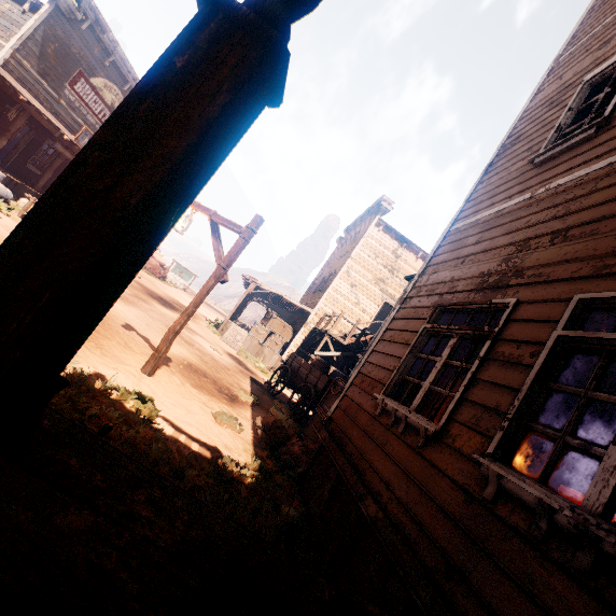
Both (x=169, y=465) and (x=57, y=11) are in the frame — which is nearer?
(x=169, y=465)

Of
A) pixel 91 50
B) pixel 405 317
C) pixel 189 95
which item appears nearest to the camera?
pixel 189 95

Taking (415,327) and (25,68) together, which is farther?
(25,68)

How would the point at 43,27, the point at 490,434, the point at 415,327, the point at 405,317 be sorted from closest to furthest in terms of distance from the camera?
the point at 490,434
the point at 415,327
the point at 405,317
the point at 43,27

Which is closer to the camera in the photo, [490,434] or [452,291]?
[490,434]

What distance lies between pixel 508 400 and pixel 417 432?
3.38ft

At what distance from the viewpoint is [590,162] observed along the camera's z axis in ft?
12.2

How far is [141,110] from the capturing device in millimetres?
1088

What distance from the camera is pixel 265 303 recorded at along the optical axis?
3314 cm

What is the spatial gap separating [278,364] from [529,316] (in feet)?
57.0

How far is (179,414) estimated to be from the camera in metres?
5.20

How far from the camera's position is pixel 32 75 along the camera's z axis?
13.6 metres

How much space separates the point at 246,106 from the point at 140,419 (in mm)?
4115

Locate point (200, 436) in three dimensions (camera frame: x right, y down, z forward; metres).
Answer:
(-1.53, 1.83, 4.94)

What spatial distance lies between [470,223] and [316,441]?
544 cm

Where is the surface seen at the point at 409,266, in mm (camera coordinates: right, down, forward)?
(6233, -2569, 21346)

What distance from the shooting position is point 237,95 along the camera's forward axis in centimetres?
115

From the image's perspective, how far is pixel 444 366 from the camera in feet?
12.8

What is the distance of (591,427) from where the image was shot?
21.4 feet

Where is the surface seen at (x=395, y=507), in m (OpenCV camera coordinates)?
(0.77, 1.76, 3.15)

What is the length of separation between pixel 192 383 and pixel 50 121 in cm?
1474

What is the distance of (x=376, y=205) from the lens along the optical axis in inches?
852

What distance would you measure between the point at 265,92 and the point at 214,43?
245 mm
